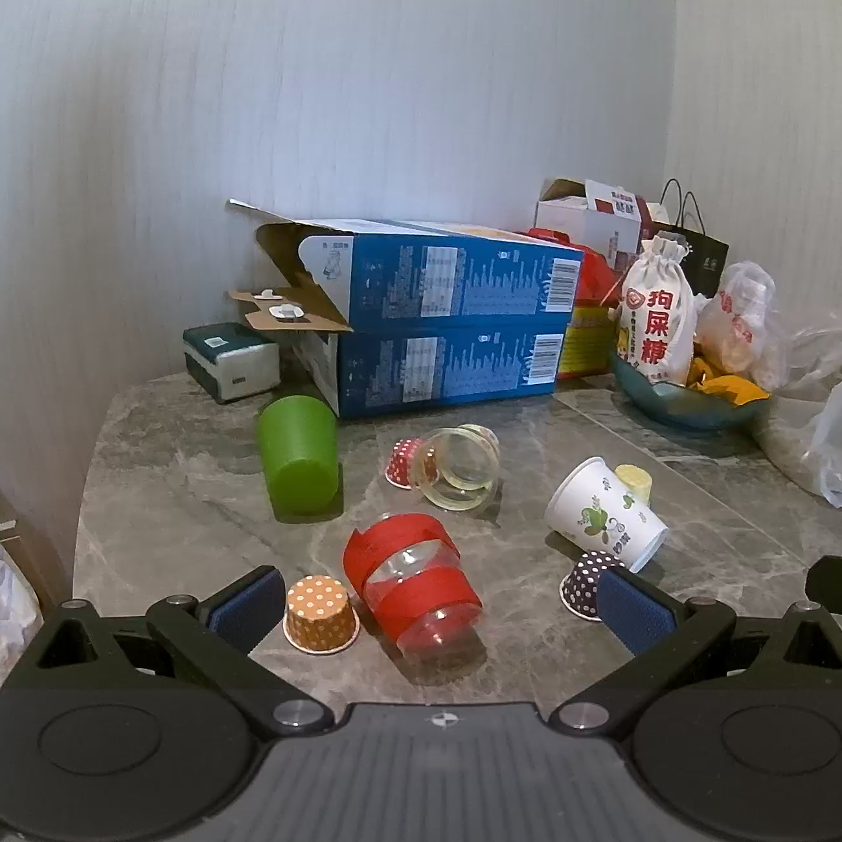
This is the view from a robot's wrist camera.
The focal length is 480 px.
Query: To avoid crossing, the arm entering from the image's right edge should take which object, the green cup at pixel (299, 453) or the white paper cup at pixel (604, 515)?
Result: The white paper cup.
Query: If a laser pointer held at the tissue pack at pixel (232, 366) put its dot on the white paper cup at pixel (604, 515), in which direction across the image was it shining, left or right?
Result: Right.
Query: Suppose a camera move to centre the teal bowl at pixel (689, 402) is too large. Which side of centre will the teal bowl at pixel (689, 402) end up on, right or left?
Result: Left.
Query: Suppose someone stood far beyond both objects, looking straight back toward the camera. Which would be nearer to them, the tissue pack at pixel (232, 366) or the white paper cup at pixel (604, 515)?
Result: The tissue pack.
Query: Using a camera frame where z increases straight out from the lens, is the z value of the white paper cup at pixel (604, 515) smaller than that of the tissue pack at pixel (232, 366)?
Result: Yes.
